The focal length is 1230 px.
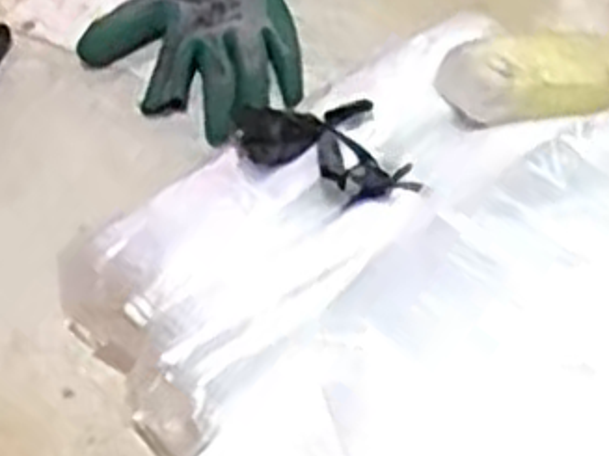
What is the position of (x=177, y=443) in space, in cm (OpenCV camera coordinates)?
(-5.8, 9.8, 55.5)

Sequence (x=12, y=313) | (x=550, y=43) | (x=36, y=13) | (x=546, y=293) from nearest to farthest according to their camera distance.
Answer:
(x=546, y=293)
(x=12, y=313)
(x=550, y=43)
(x=36, y=13)

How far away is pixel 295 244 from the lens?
1.964 feet

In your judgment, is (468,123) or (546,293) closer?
(546,293)

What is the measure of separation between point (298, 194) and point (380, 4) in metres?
0.409

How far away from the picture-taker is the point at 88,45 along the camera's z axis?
806mm

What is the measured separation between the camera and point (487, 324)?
554 mm

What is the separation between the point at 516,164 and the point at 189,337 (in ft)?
0.653

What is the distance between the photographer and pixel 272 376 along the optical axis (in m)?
0.535

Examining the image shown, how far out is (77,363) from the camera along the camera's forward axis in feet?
2.051

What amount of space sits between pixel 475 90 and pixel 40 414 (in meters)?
0.295

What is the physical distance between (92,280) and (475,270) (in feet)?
0.612

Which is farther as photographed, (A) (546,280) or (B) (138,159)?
(B) (138,159)

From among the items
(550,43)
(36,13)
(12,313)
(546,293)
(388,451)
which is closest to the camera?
(388,451)

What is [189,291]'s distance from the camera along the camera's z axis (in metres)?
0.570

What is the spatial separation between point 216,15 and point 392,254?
0.281m

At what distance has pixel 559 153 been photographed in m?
0.635

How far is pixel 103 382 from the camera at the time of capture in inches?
24.27

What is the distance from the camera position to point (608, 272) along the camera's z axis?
1.873 feet

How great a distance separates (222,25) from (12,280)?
234 mm

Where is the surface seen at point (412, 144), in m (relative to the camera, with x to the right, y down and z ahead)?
(0.059, -0.046, 0.676)

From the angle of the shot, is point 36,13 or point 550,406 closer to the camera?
point 550,406

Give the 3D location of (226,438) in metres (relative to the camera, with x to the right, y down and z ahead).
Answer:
(-0.034, 0.090, 0.525)
